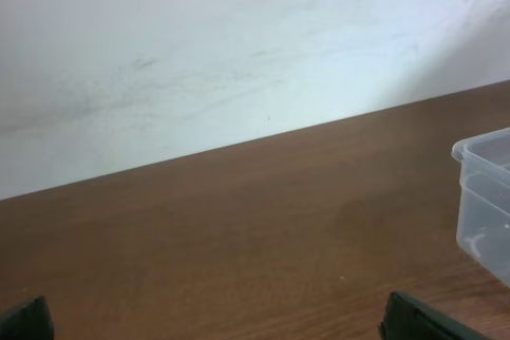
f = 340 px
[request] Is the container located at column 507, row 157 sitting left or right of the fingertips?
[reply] right
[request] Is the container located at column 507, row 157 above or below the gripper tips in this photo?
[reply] above
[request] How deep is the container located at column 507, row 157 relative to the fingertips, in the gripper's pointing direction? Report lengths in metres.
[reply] 0.204 m
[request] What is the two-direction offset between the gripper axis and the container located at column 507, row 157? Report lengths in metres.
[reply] 0.246 m to the right and 0.030 m down
